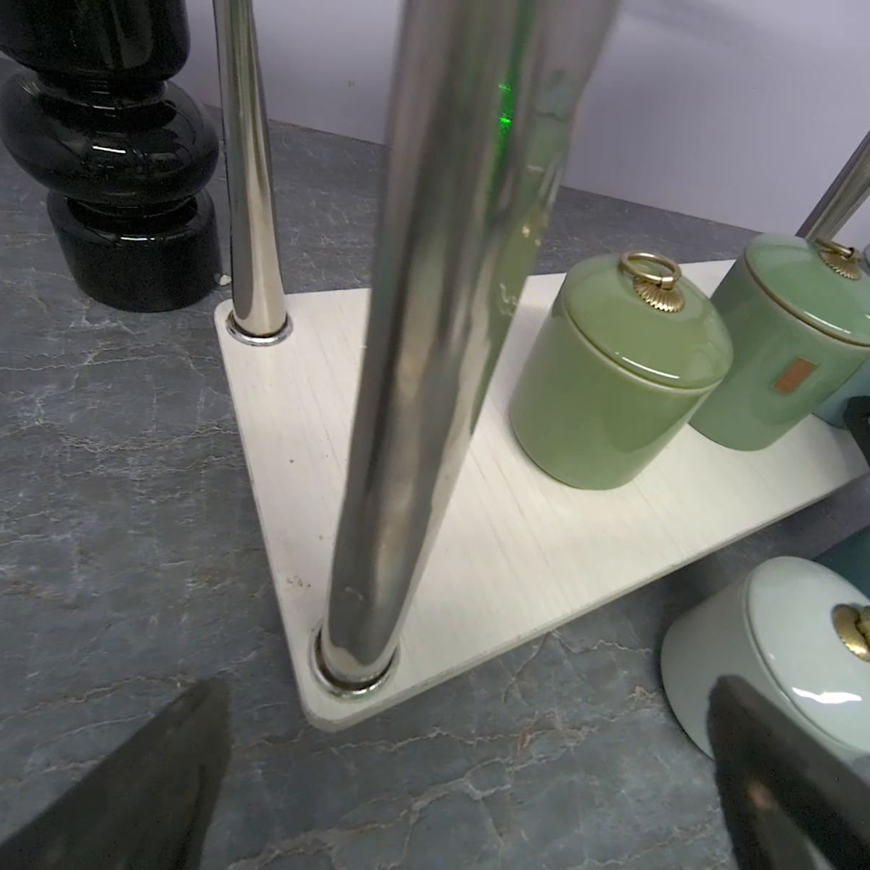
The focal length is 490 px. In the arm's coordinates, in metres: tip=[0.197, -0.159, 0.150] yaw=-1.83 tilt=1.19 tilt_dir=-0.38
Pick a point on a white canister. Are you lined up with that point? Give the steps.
White canister: pixel (786, 629)
Going straight down, the gripper lands at: (363, 791)
Gap right in the image ≈ 0.151 m
Gap up in the image ≈ 0.044 m
Image right, in the arm's axes = (cos(yaw), sin(yaw)) = (cos(-1.83), sin(-1.83)) = (-0.256, -0.967)
Image up, in the arm's axes = (-sin(yaw), cos(yaw)) = (0.967, -0.256)
Move = gap right × image right + gap up × image up = 0.151 × (-0.256, -0.967) + 0.044 × (0.967, -0.256) = (0.004, -0.157) m
Target = tip + move = (0.197, -0.159) + (0.004, -0.157) = (0.201, -0.316) m
Distance to move = √(0.004² + (-0.157)²) = 0.157 m
Lined up (within 0.02 m)? 0.157 ≥ 0.02, so no
